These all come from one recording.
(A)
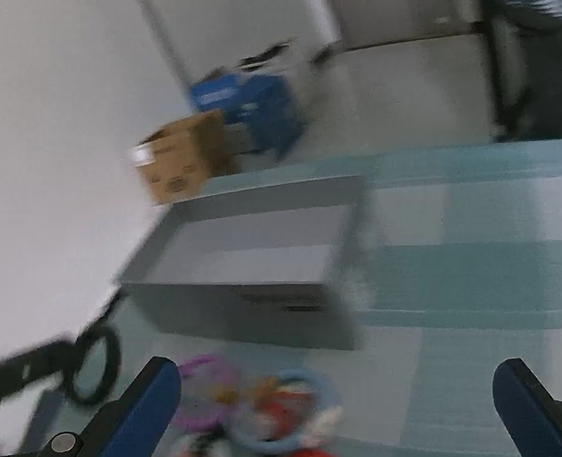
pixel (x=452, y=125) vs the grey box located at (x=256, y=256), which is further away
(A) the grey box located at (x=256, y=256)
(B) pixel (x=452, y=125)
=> (B)
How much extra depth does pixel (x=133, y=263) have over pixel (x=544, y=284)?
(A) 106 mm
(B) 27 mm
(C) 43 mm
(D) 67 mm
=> (A)
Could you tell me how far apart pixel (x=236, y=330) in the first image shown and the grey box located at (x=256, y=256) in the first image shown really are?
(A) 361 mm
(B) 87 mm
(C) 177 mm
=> (B)
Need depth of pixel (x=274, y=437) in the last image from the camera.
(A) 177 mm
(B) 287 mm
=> (A)
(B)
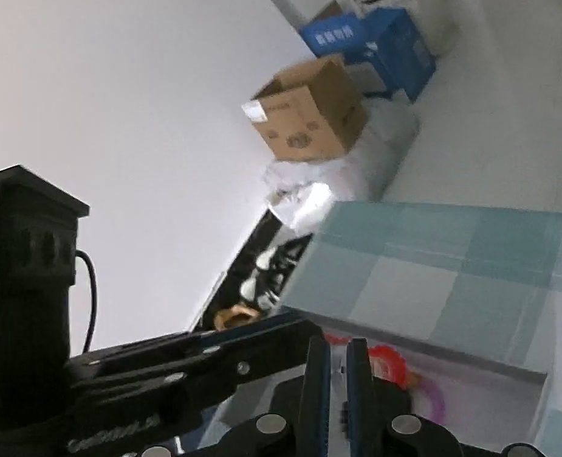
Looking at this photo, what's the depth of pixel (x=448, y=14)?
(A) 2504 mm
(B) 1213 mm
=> (B)
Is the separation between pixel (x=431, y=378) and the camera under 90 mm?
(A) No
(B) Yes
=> (A)
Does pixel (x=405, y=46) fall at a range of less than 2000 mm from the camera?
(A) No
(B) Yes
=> (B)
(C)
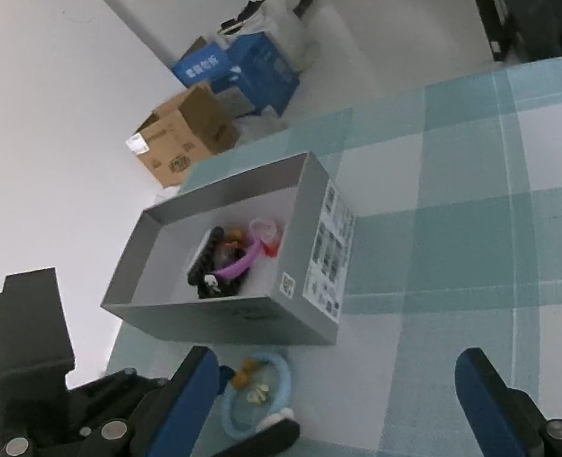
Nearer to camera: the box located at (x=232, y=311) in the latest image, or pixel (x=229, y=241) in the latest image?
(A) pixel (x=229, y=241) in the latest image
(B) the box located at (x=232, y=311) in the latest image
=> (B)
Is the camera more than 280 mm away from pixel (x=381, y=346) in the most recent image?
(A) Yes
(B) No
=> (B)
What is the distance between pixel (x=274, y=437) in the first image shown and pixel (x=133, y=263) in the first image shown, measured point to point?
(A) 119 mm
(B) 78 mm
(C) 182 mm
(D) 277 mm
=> (C)
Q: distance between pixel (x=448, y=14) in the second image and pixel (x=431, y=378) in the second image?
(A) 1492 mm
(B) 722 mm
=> (A)
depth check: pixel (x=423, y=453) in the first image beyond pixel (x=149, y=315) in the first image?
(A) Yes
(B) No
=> (B)
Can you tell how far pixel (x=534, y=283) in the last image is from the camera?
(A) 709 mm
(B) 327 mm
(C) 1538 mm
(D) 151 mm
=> (D)
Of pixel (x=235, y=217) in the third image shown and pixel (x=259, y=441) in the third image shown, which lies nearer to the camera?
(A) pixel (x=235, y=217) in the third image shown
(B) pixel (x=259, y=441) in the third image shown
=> (B)
